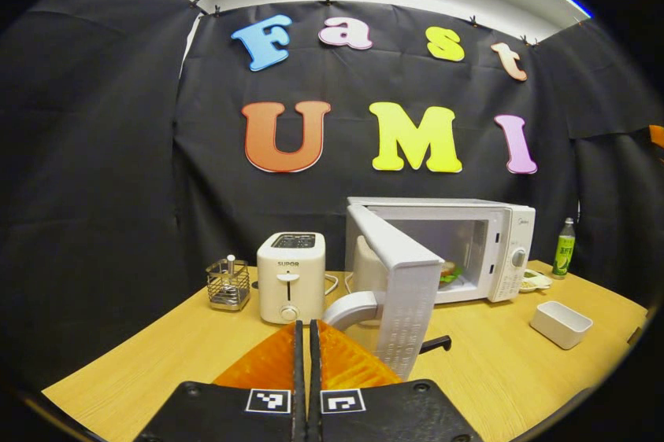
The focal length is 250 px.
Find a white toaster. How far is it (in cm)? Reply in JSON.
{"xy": [291, 252], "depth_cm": 40.9}
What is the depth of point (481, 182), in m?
0.761
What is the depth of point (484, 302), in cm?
44.4
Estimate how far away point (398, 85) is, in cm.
79.5
